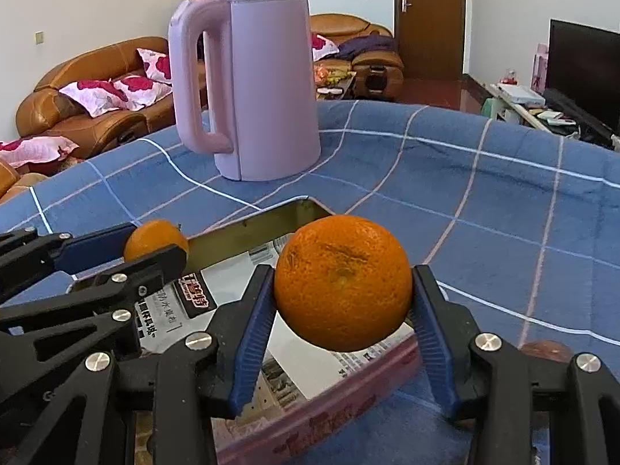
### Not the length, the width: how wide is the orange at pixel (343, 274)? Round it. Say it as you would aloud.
four centimetres

